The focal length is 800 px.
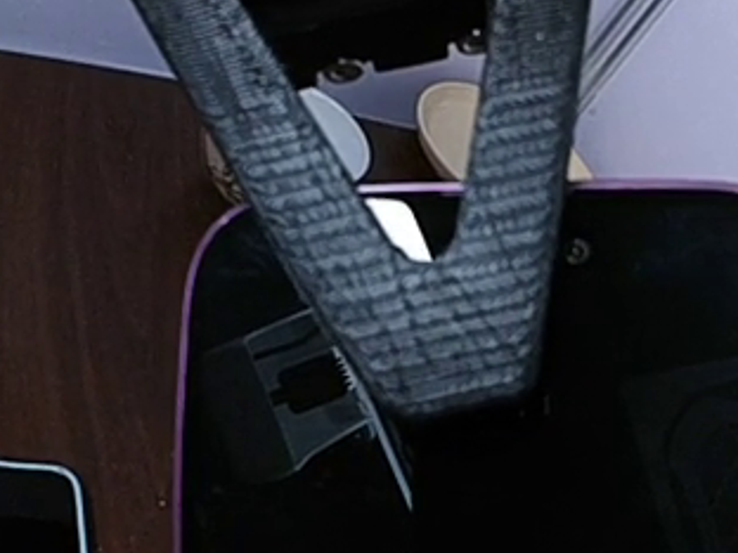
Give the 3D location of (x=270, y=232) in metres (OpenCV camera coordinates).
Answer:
(-0.009, -0.004, 0.077)

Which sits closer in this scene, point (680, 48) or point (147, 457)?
point (147, 457)

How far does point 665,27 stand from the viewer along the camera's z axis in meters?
0.72

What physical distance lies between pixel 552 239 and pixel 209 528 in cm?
4.5

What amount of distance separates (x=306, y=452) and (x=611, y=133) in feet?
2.46

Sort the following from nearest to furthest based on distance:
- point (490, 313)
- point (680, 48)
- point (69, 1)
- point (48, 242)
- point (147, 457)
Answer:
point (490, 313)
point (147, 457)
point (48, 242)
point (69, 1)
point (680, 48)

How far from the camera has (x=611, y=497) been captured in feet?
0.24

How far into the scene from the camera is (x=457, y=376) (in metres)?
0.07

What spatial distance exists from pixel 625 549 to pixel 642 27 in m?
0.77

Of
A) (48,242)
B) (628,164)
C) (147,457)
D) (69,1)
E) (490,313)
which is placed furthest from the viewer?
(628,164)

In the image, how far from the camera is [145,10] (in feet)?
0.26

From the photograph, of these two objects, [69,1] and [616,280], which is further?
[69,1]

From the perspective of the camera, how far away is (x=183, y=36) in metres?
0.08

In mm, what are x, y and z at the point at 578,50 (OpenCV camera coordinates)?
(20, -22, 74)

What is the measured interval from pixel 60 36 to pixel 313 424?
612 millimetres

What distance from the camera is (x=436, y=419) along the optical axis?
0.07 m

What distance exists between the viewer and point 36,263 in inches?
17.52

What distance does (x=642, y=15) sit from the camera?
0.74 metres

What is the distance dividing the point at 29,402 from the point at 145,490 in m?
0.07

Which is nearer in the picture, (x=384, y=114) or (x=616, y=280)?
(x=616, y=280)

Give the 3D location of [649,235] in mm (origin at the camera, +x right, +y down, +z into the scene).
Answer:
(29, -5, 80)

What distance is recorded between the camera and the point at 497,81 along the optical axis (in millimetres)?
75

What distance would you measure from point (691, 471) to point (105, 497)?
0.35m
